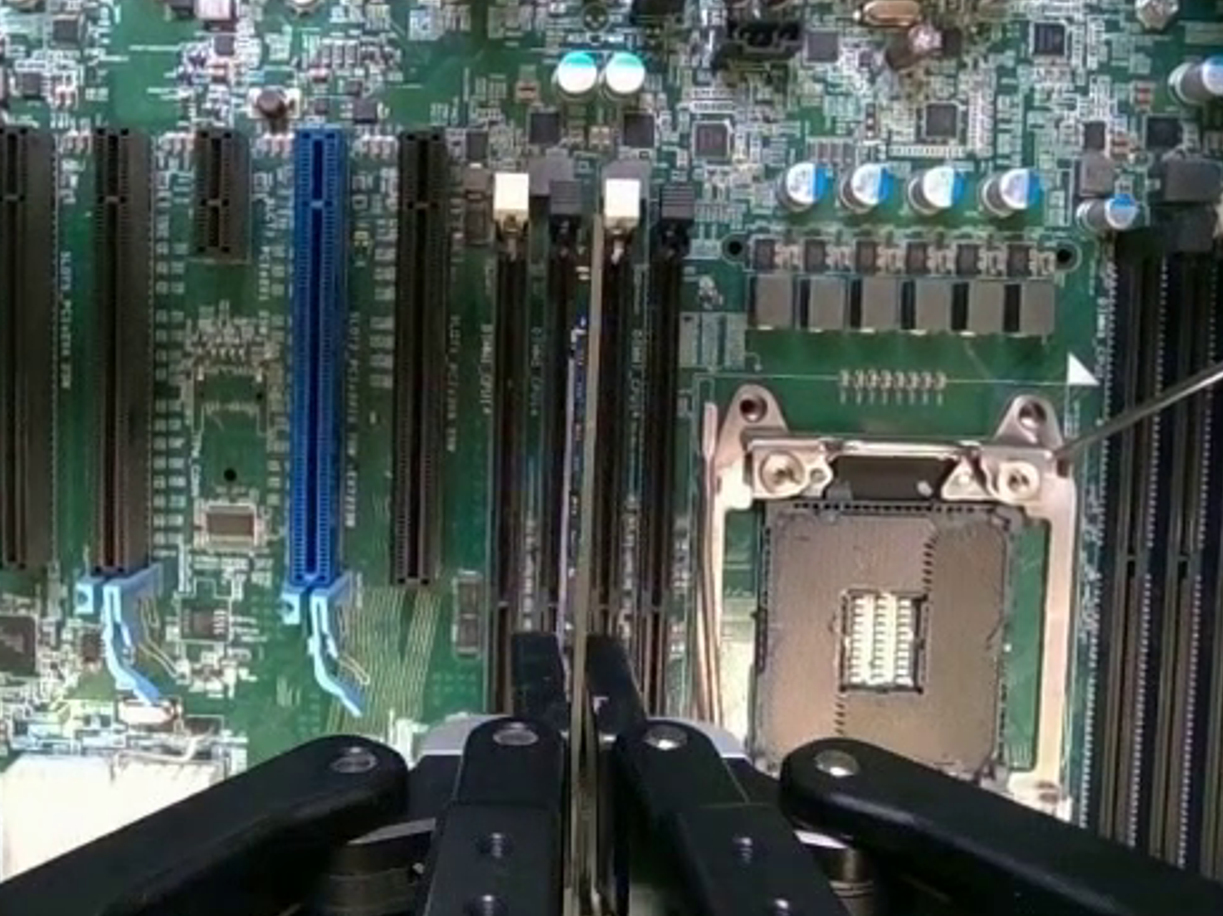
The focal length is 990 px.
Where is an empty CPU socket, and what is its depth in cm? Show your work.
Location: (884, 622)
Opposite edges: (764, 629), (1003, 643)
Size in the image = √((1003 − 764)² + (643 − 629)²) = 239 px
Real size ≈ 4.9 cm
Depth = focal length × real size ÷ size in the image = 990 × 4.9 ÷ 239 = 20.3 cm
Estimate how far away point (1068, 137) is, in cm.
19.7
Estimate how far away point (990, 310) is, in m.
0.193
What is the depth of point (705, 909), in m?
0.077
